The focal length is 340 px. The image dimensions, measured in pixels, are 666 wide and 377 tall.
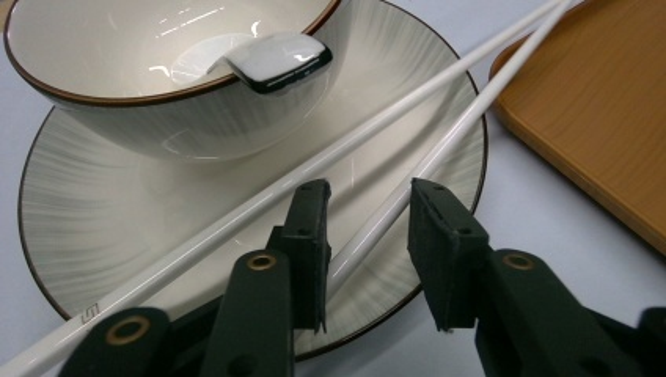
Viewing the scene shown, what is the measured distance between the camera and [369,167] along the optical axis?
14.9 centimetres

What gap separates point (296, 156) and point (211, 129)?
0.193 feet

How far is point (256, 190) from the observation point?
148mm

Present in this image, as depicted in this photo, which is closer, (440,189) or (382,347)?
(440,189)

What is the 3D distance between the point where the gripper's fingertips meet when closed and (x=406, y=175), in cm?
4.0

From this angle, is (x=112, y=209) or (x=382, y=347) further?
(x=112, y=209)

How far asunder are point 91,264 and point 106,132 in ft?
0.179

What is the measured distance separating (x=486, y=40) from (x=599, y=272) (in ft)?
0.429

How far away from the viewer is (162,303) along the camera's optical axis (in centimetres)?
11.7

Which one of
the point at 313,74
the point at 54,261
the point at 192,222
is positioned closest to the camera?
the point at 313,74

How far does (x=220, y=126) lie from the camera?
99mm

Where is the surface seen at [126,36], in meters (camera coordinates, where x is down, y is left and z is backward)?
(-0.063, 0.086, -0.140)

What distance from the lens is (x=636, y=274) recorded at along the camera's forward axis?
12.4 centimetres

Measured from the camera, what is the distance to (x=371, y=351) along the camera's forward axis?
0.119 meters

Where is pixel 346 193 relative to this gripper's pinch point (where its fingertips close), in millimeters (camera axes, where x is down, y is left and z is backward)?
(-5, 4, -31)

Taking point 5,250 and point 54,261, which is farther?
point 5,250

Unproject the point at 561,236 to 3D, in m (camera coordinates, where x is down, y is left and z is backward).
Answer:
(0.019, -0.090, -0.133)

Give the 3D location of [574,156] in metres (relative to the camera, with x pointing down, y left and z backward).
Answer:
(-0.014, -0.104, -0.147)

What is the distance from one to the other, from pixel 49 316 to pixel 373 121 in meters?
0.157

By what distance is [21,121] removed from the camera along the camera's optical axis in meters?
0.191

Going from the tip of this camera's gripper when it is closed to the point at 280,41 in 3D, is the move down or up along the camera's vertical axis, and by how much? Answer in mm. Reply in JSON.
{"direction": "up", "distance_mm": 38}

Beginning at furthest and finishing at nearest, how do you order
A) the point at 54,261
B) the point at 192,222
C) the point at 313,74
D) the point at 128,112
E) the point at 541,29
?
the point at 541,29
the point at 192,222
the point at 54,261
the point at 128,112
the point at 313,74

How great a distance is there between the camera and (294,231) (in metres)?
0.072

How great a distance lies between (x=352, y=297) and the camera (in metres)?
0.114

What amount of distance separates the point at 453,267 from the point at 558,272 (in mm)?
85

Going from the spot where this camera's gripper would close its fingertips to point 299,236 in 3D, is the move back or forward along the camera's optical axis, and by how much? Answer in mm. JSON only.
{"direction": "back", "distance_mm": 43}

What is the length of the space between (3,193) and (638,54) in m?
0.326
